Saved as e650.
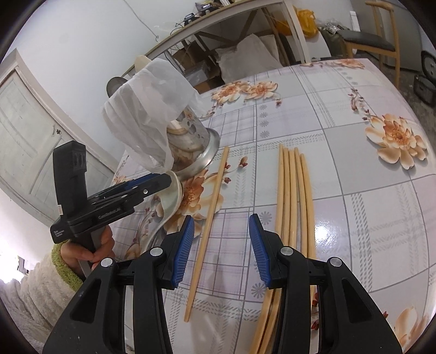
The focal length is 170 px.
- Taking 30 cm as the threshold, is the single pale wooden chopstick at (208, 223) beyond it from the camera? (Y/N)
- N
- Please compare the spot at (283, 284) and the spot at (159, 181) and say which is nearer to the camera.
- Between the spot at (283, 284) and the spot at (159, 181), the one closer to the camera is the spot at (283, 284).
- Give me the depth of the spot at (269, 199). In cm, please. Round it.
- The spot at (269, 199) is at a depth of 17 cm.
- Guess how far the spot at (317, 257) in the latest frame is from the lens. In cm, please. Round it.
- The spot at (317, 257) in the latest frame has a depth from the camera of 12 cm.
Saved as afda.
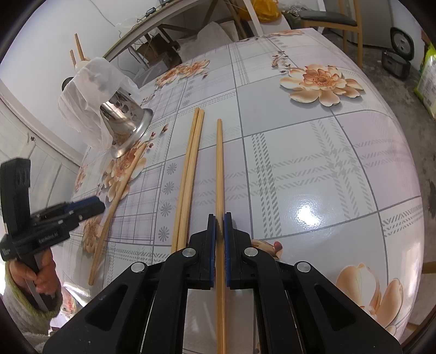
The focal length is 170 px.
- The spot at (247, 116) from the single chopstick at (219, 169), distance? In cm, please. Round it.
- The vector from the spot at (247, 116) to the single chopstick at (219, 169) has a length of 7 cm.
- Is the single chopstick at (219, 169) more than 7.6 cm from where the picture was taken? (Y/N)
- Y
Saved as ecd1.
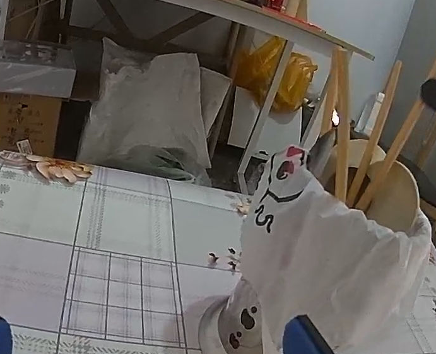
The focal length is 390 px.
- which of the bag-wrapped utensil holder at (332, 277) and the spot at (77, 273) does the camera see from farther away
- Given the bag-wrapped utensil holder at (332, 277) and the spot at (77, 273), the farther one from the lens is the spot at (77, 273).
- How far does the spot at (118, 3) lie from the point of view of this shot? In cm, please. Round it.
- The scene depth at the spot at (118, 3) is 169 cm.
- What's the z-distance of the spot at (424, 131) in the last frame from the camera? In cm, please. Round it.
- Relative to the camera, the spot at (424, 131) in the last frame sits at a depth of 184 cm.
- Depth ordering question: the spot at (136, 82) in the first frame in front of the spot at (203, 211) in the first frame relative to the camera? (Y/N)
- Y
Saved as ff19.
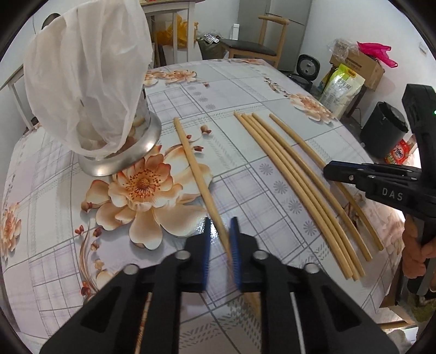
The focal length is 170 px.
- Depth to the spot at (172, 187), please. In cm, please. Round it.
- Measured from the camera, the spot at (172, 187) is 15 cm away.
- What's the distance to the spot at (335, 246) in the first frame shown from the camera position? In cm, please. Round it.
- From the lens, the spot at (335, 246) in the first frame shown is about 11 cm away.
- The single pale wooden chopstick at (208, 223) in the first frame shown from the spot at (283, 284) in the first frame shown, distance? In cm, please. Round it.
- The real-world distance between the single pale wooden chopstick at (208, 223) in the first frame shown and the spot at (283, 284) in the first frame shown is approximately 13 cm.
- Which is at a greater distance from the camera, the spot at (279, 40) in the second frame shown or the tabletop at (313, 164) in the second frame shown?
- Of the spot at (279, 40) in the second frame shown and the tabletop at (313, 164) in the second frame shown, the one sitting further away is the spot at (279, 40) in the second frame shown.
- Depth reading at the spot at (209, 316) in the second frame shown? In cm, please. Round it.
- Along the camera's viewing axis, the spot at (209, 316) in the second frame shown is 9 cm out.
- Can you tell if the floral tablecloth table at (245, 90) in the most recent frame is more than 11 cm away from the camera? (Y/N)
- Y
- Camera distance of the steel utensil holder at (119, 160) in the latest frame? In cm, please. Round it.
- The range from the camera to the steel utensil holder at (119, 160) in the latest frame is 15 cm.
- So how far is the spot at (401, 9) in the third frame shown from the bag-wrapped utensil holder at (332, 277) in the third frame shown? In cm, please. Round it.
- As the crow flies, the spot at (401, 9) in the third frame shown to the bag-wrapped utensil holder at (332, 277) in the third frame shown is 240 cm.
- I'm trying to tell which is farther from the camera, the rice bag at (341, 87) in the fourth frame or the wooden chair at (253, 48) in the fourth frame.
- For the rice bag at (341, 87) in the fourth frame versus the wooden chair at (253, 48) in the fourth frame, the deeper object is the rice bag.
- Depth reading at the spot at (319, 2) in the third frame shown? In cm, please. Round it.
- By my estimate, the spot at (319, 2) in the third frame shown is 200 cm from the camera.
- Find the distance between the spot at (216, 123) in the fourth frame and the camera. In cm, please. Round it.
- The distance from the camera to the spot at (216, 123) in the fourth frame comes out to 20 cm.
